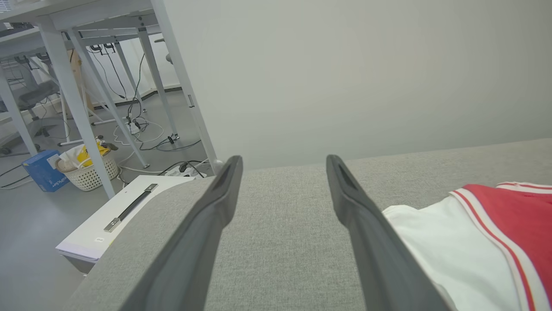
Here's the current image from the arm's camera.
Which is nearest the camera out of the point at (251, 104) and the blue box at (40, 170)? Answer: The point at (251, 104)
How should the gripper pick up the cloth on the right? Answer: Pinch a fold and lift gently.
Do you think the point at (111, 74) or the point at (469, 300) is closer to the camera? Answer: The point at (469, 300)
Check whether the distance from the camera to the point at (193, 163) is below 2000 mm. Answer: Yes
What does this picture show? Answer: Two dark gripper fingers reach over a grey fabric-like surface with a red and white cloth on the right, with tables, cables and a basket in the background on the left.
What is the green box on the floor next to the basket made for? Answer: The box next to the basket is blue, not green, and its purpose isn't clear from the photo.
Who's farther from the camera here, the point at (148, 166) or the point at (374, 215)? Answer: The point at (148, 166)
